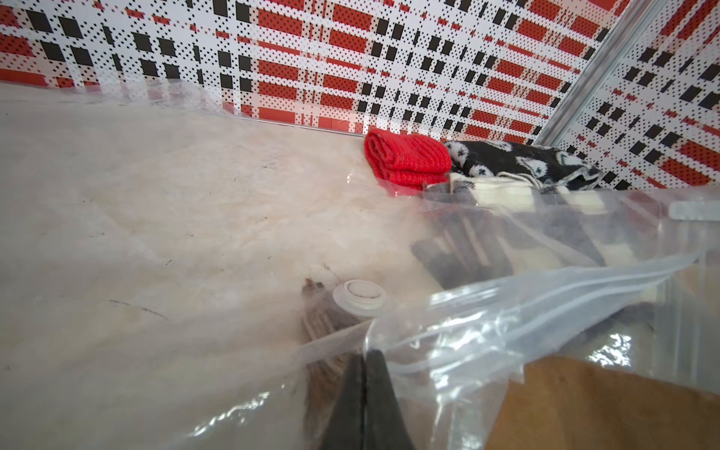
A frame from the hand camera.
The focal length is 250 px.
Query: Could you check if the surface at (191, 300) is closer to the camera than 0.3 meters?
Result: yes
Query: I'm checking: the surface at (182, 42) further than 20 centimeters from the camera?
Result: yes
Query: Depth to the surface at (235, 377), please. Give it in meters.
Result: 0.175 meters
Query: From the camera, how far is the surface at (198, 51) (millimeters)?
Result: 411 millimeters
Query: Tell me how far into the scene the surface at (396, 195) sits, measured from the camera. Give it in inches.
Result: 15.3 inches
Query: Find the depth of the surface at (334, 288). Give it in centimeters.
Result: 24.2 centimeters
